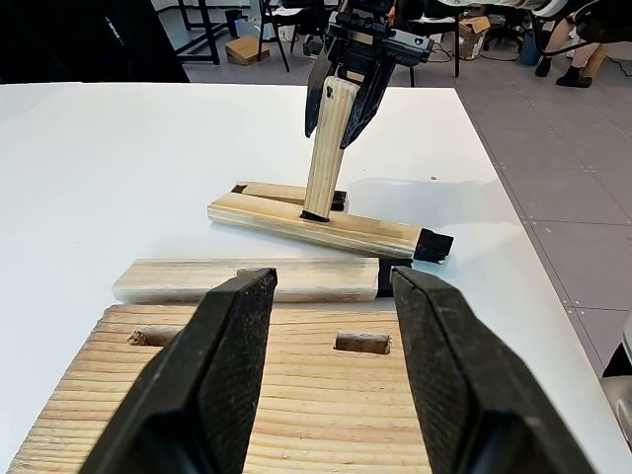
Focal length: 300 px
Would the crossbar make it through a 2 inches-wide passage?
Yes.

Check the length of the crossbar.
About 4.6 inches.

